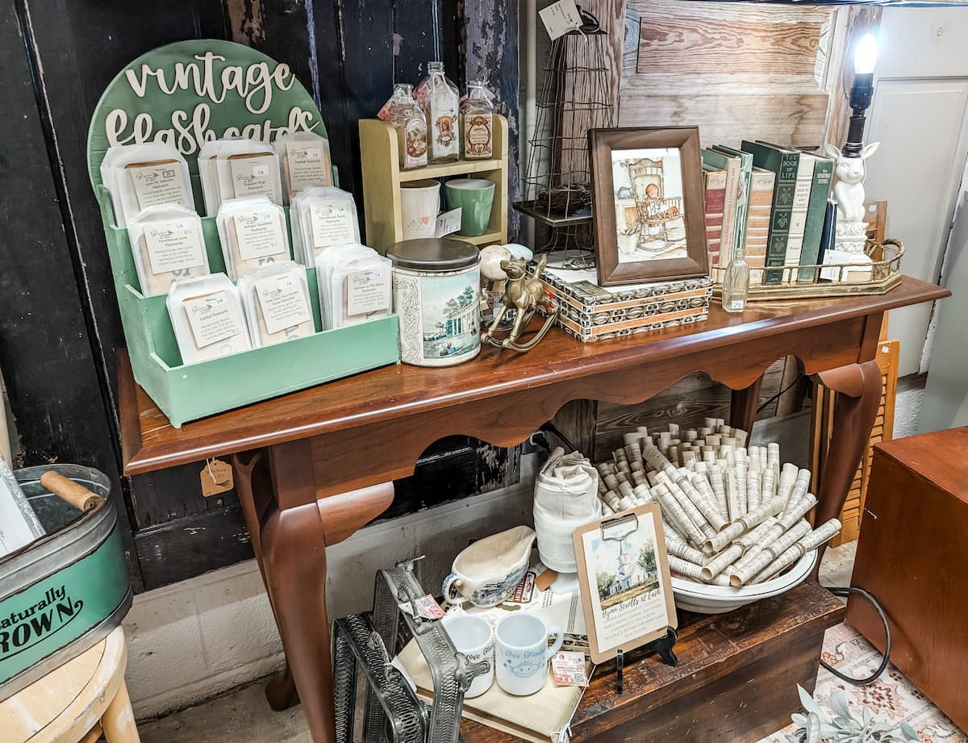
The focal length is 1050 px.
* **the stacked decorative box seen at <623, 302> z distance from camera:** 1.51 m
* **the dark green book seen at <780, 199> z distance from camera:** 1.66 m
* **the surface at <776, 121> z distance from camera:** 1.95 m
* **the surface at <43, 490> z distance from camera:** 1.45 m
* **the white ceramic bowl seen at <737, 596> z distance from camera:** 1.64 m
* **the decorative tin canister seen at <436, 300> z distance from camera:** 1.39 m
